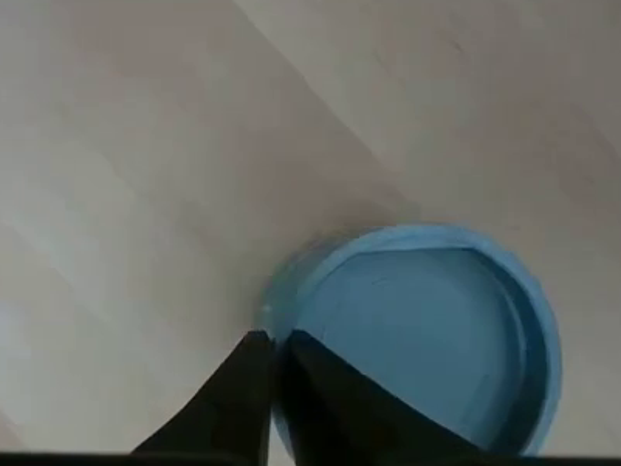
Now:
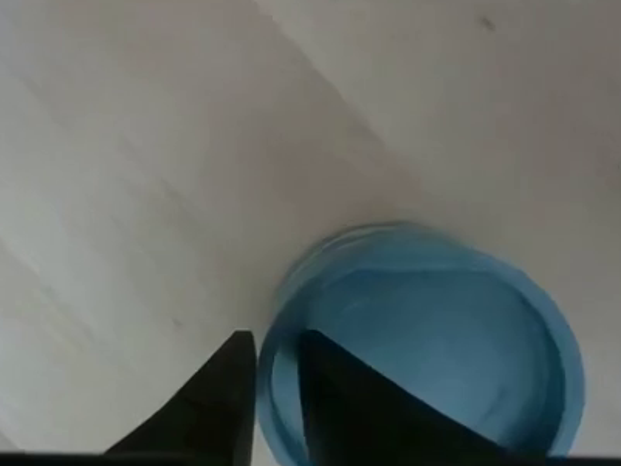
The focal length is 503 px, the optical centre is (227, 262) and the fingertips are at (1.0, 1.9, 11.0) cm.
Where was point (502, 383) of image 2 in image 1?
[485, 371]
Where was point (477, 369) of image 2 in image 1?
[460, 358]
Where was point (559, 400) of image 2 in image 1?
[541, 388]
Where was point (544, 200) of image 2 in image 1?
[512, 211]
